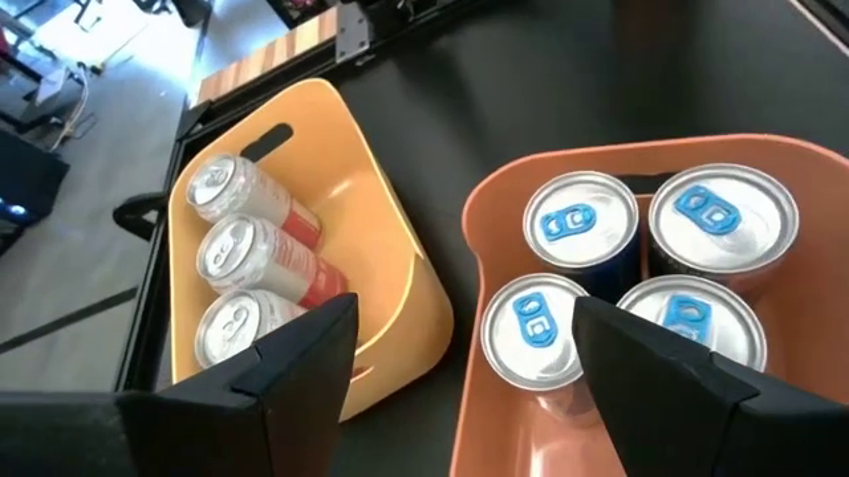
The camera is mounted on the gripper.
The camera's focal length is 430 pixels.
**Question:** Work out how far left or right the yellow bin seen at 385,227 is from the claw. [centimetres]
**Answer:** 5.3 cm to the left.

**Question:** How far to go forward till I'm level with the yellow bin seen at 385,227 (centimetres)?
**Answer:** 30.2 cm.

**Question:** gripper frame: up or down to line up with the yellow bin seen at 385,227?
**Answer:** Down.

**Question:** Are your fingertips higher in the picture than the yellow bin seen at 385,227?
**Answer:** No.

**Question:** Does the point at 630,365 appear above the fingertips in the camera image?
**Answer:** No.

